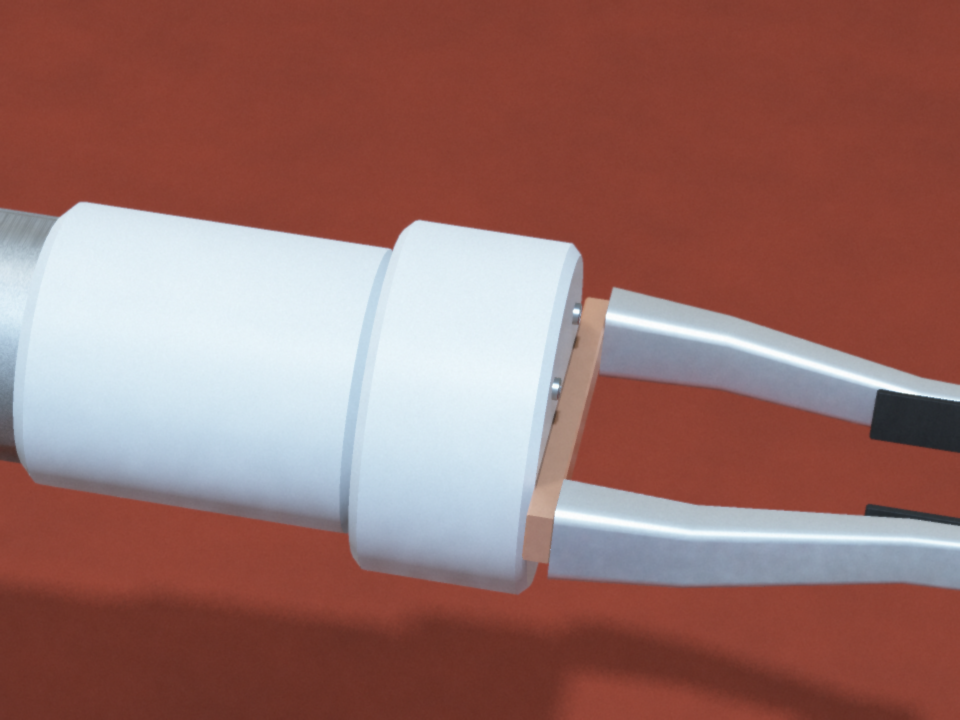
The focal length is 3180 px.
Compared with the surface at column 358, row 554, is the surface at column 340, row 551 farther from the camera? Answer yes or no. Yes
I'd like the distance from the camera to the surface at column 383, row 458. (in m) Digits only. 0.664
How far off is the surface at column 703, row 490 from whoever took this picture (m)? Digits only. 1.025
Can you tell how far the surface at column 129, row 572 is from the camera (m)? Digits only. 0.978
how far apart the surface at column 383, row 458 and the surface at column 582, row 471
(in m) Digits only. 0.372
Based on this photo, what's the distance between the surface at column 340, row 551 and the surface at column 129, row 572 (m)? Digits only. 0.066
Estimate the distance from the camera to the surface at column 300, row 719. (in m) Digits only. 0.919
